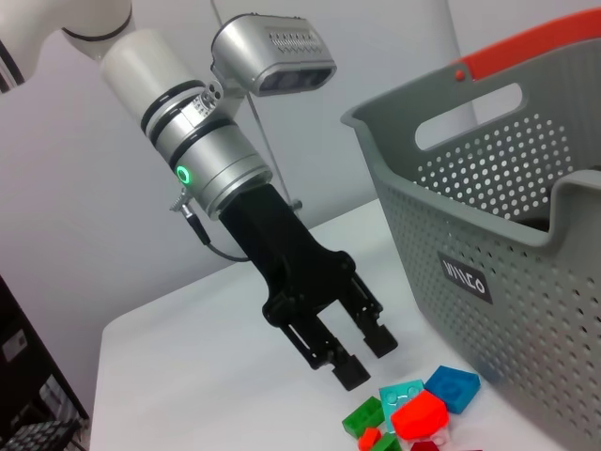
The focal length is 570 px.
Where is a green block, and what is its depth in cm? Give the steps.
Location: (368, 415)
Endpoints: (348, 433), (380, 406)
Span in pixels = sqrt((380 - 348)**2 + (433 - 406)**2) = 42 px
Real span ~ 3.0 cm
Distance = focal length * real span / span in pixels = 570 * 3.0 / 42 = 40.7 cm
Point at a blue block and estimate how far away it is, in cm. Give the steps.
Location: (454, 385)
Endpoints: (437, 371), (471, 400)
Span in pixels = sqrt((471 - 437)**2 + (400 - 371)**2) = 45 px
Real span ~ 3.2 cm
Distance = focal length * real span / span in pixels = 570 * 3.2 / 45 = 40.5 cm
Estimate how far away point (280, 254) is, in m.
0.397
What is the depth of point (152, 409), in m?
0.551
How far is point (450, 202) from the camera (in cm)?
32.9
